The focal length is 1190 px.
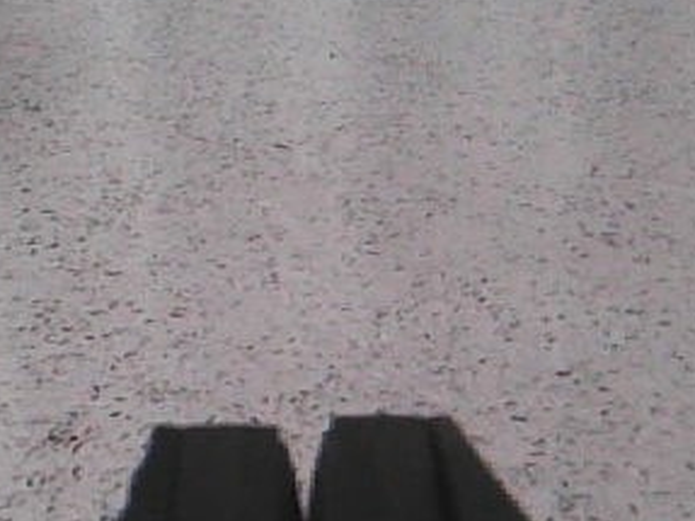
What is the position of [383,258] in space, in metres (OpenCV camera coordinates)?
(0.009, -0.001, 0.301)

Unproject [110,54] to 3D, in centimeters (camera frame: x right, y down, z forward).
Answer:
(-8.5, -7.4, 42.0)

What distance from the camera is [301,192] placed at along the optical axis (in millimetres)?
331

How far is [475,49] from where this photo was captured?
41.5 centimetres

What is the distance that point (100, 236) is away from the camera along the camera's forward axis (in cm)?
31.2

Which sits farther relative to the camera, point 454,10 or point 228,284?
point 454,10

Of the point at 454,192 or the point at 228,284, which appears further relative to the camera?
the point at 454,192

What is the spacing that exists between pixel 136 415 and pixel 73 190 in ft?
0.344

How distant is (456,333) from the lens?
27.3cm

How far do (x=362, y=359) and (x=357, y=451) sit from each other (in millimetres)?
160

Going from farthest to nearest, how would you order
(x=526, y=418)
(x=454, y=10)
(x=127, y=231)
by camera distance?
(x=454, y=10)
(x=127, y=231)
(x=526, y=418)

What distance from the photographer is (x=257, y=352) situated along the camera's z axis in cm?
26.8

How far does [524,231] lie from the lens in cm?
31.1

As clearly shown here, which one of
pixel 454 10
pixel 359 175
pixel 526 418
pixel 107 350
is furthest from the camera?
pixel 454 10

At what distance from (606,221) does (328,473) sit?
0.743 ft

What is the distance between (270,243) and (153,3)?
192mm

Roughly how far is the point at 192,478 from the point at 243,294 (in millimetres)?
190

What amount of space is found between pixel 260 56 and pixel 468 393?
0.644 feet

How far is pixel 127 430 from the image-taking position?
0.246 meters

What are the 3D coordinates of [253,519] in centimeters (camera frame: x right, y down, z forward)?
(-0.7, 2.0, 9.2)

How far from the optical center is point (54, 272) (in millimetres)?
297

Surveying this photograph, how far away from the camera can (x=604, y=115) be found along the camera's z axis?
36.9cm

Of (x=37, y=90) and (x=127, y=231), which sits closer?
(x=127, y=231)
